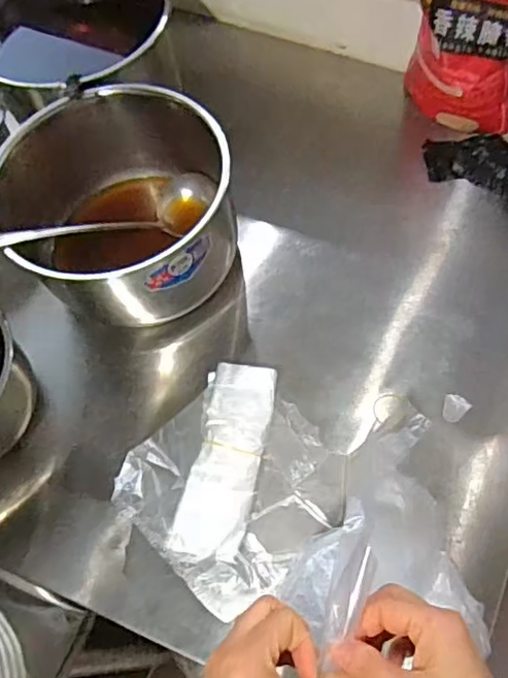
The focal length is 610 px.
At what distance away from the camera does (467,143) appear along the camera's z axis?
0.764 meters

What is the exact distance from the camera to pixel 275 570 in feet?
1.934

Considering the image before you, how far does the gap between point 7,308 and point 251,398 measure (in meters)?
0.409

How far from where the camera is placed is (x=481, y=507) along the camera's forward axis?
61.5 cm

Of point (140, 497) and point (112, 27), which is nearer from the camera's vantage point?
point (140, 497)

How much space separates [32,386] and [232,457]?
0.247 metres

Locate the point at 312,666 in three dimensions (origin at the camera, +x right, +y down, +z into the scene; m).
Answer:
(0.037, 0.201, 0.362)

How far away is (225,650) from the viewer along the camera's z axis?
0.359m

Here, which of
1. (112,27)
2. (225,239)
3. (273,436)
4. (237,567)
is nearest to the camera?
(237,567)

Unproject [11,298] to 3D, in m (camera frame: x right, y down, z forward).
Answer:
(-0.326, -0.053, 0.875)

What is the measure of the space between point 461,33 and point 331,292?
0.335 meters

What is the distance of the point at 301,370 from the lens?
70.0cm

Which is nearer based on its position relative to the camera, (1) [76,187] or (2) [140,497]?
(2) [140,497]

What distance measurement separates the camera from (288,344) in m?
0.723

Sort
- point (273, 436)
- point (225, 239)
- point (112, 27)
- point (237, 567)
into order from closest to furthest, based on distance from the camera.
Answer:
point (237, 567), point (273, 436), point (225, 239), point (112, 27)

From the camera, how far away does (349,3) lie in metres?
0.962

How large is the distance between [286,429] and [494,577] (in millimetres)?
261

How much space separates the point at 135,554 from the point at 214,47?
2.290 ft

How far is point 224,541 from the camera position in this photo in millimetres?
602

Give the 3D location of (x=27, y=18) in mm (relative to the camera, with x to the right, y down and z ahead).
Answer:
(-297, -426, 870)

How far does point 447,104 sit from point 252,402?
1.595 ft

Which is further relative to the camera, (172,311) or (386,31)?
(386,31)

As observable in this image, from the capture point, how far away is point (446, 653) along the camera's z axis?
0.326 m
